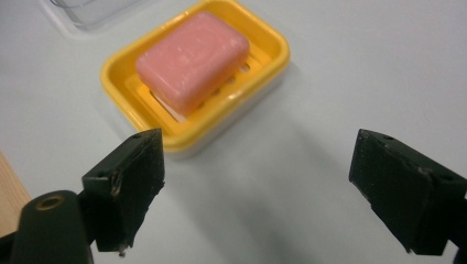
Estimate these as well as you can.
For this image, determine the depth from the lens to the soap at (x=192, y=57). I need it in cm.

Its depth is about 17.1 cm.

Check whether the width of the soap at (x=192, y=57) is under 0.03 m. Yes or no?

no

